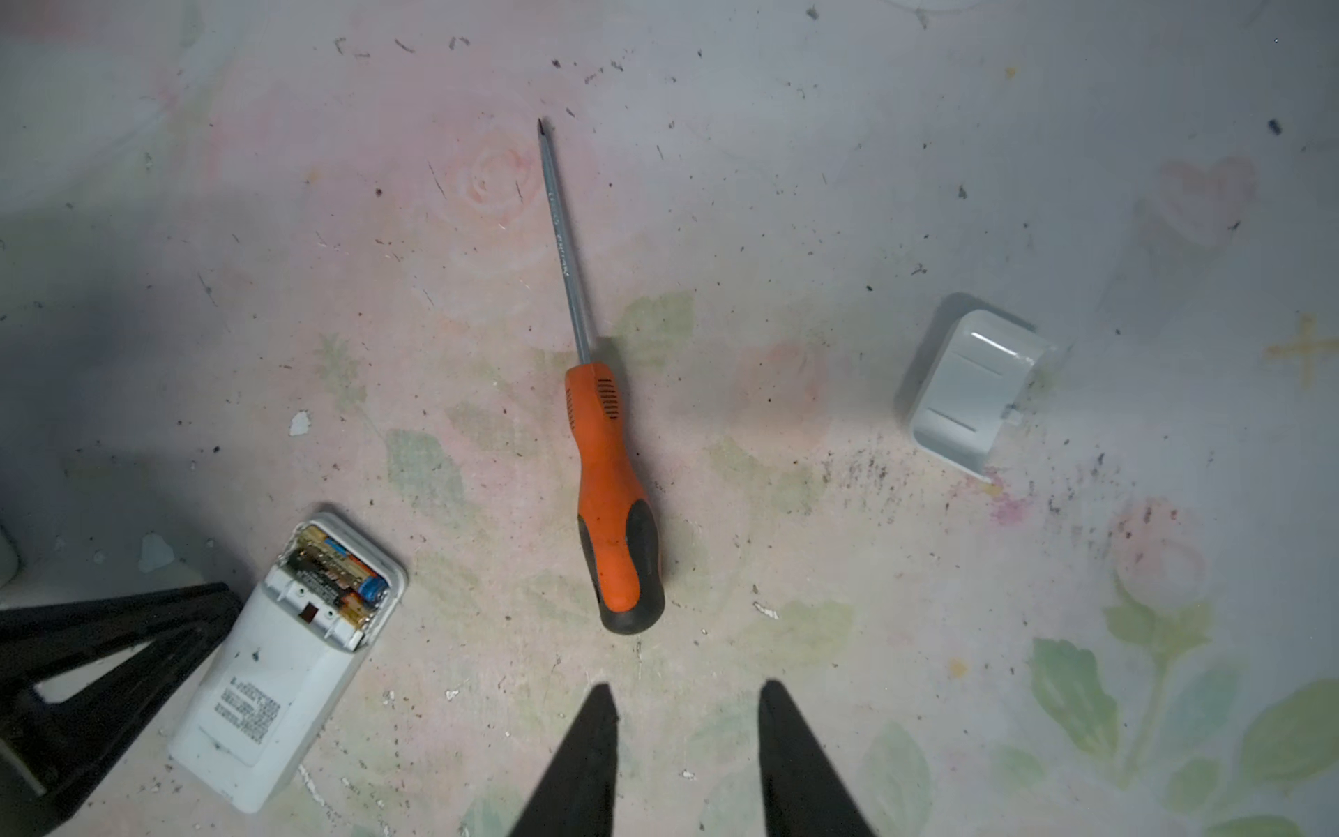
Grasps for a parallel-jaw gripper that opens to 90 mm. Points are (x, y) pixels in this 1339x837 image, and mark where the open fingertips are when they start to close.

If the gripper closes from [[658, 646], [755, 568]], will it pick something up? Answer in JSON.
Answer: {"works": false, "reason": "slips"}

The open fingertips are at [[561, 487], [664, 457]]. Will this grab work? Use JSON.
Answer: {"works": true}

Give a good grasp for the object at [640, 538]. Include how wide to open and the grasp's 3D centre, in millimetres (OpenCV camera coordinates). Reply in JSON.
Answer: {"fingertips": [[561, 502], [674, 476]], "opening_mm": 50, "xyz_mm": [-27, 21, 201]}

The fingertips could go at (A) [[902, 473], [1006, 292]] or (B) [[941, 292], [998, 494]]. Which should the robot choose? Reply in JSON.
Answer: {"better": "A", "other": "slips"}

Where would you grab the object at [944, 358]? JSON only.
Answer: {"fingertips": [[907, 484], [1024, 293]]}

